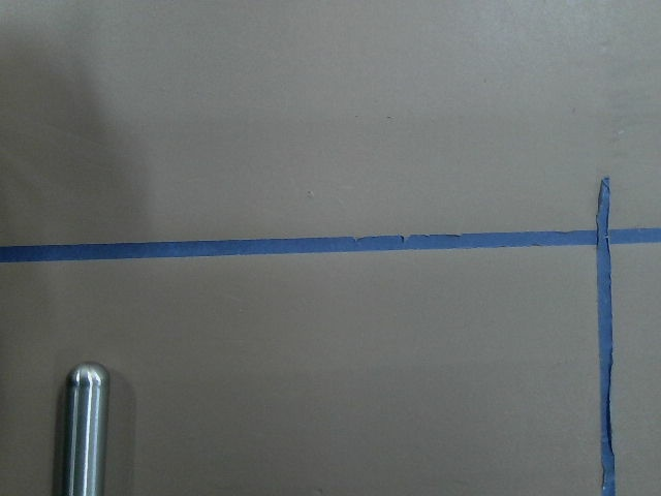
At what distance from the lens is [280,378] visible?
1.007 feet

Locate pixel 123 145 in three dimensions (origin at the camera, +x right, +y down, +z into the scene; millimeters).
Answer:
(-130, -66, 300)

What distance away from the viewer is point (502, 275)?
1.037 feet

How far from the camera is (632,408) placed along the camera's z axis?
1.056ft

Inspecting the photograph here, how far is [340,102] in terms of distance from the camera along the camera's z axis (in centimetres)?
30.9

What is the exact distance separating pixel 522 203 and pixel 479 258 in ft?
0.152

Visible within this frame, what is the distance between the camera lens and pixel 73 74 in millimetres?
298

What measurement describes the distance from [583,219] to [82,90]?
1.091ft

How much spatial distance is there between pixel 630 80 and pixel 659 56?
27 mm

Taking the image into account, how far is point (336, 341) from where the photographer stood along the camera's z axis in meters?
0.309

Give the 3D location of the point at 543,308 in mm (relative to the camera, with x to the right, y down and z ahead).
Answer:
(141, 38, 318)

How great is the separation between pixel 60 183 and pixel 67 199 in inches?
0.44

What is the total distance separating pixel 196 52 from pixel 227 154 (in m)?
0.067

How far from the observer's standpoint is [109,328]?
0.984 feet

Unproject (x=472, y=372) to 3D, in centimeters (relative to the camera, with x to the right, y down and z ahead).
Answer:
(9.3, 8.0, 31.5)

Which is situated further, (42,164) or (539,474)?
(539,474)

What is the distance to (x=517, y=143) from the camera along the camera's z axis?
316 millimetres

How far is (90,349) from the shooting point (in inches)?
11.78

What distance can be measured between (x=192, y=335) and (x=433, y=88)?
0.221 metres

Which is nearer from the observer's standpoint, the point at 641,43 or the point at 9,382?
the point at 9,382
